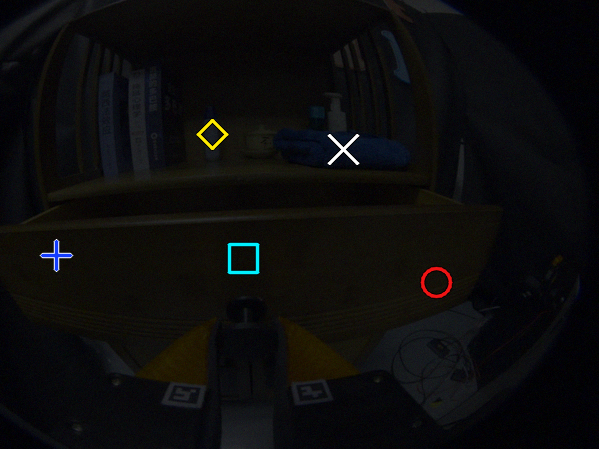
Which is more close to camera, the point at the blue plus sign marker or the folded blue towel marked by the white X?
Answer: The point at the blue plus sign marker
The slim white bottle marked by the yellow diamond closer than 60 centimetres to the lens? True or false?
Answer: True
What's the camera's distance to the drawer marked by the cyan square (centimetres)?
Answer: 13.8 centimetres
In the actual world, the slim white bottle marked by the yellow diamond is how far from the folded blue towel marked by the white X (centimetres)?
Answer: 29.4 centimetres
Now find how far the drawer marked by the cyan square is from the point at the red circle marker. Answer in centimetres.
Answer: 18.2 centimetres
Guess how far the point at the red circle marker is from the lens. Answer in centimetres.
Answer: 19.5 centimetres
